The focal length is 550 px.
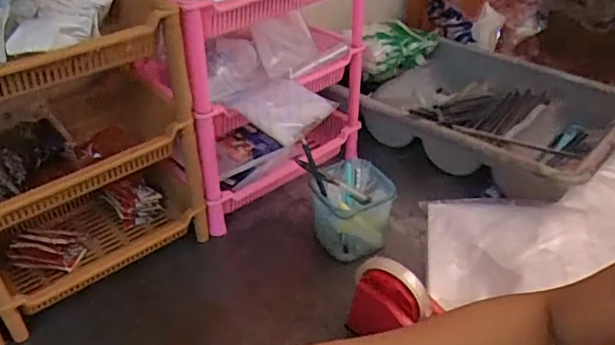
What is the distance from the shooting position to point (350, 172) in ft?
2.489

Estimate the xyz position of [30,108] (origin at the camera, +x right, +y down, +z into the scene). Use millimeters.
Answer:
(-350, -81, 672)

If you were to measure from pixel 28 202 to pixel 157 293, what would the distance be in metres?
0.194

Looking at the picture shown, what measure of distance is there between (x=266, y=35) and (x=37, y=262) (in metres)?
0.453

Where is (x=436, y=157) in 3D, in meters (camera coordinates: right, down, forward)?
(0.248, -0.028, 1.089)

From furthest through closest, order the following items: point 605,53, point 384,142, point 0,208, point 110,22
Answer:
point 605,53 > point 384,142 > point 110,22 > point 0,208

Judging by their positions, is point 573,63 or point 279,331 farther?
point 573,63

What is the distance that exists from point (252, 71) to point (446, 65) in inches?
16.68

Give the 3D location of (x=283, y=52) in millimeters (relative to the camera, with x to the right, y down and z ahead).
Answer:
(-39, -188, 863)

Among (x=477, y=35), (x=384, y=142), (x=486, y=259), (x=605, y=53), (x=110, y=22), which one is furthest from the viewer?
(x=605, y=53)

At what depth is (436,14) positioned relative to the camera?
1.132 metres

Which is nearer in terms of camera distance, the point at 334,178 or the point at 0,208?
the point at 0,208

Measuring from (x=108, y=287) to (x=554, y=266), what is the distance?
0.567 m

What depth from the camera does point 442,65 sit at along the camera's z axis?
1.067m

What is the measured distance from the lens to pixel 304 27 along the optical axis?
2.947 ft

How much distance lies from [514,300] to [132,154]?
0.446 m

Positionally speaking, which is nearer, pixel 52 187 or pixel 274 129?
pixel 52 187

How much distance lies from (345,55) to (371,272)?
1.112ft

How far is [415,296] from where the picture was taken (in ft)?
2.016

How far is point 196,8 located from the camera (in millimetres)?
610

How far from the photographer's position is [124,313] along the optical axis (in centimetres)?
64.3

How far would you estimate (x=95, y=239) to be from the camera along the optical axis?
30.20 inches

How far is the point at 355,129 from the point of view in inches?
35.88
